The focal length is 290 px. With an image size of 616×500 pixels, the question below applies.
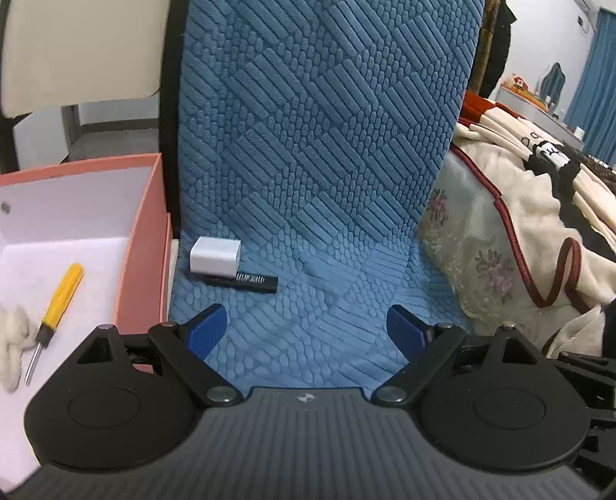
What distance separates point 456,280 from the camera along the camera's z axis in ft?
1.176

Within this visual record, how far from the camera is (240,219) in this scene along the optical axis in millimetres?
351

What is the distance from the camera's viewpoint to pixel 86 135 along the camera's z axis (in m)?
1.342

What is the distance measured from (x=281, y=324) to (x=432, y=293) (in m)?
0.210

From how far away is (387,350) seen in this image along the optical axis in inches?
10.98

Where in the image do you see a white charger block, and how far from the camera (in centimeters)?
(215, 260), 29.4 centimeters

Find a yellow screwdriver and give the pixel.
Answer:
[58, 296]

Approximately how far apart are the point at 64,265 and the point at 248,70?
0.323 m

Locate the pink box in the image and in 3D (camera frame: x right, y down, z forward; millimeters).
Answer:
(139, 246), at (-125, 2, 190)

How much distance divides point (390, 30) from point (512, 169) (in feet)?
0.805

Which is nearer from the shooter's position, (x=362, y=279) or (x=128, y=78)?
(x=128, y=78)

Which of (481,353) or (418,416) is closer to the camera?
(418,416)

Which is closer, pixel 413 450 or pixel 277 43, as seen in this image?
pixel 413 450

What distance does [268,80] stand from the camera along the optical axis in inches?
10.54

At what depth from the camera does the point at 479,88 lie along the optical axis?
1.205 m

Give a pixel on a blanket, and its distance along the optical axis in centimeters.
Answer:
[539, 231], 24.6 centimeters

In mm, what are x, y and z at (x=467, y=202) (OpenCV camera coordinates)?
(224, -57, 358)

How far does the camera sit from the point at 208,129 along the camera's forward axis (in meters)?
0.284

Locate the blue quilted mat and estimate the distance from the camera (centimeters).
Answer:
(308, 192), 36.1 centimeters

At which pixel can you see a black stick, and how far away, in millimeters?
(246, 283), 309 millimeters

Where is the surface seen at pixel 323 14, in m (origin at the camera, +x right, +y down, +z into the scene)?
(0.017, -0.239, 0.231)

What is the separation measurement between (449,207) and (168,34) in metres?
0.429

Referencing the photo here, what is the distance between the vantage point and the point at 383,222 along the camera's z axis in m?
0.405
